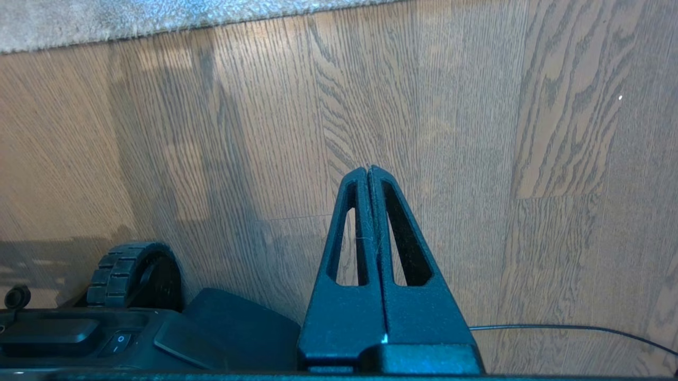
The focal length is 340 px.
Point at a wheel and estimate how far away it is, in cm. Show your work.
Position in the image: (137, 277)
Opposite edges: (94, 272), (180, 277)
Apparent span = √((180 − 94)² + (277 − 272)²) = 86 px
Real span ≈ 12.7 cm
Distance = focal length × real span ÷ apparent span = 340 × 12.7 ÷ 86 = 50.2 cm
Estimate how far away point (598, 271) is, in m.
0.53
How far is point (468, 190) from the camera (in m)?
0.48
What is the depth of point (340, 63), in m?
0.42
